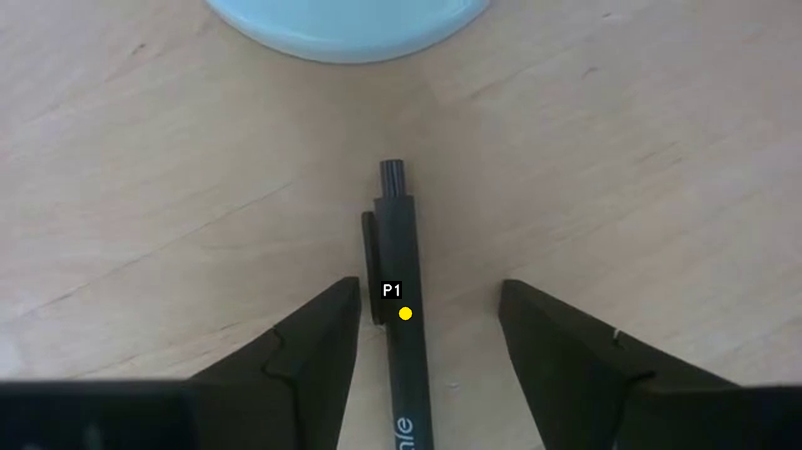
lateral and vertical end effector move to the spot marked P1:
Left 10 mm; down 2 mm.
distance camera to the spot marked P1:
104 mm.
